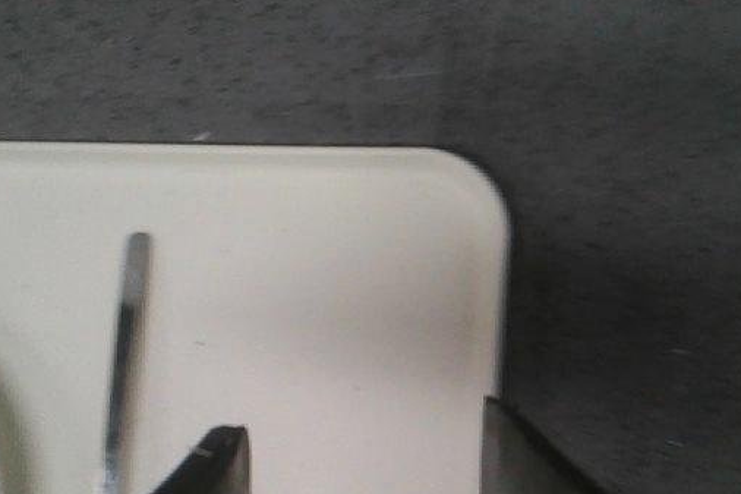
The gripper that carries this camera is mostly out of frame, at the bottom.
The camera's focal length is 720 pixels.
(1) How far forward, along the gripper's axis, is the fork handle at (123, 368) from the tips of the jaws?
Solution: 145 mm.
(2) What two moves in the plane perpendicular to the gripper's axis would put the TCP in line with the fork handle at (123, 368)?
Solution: Left: 91 mm, down: 57 mm.
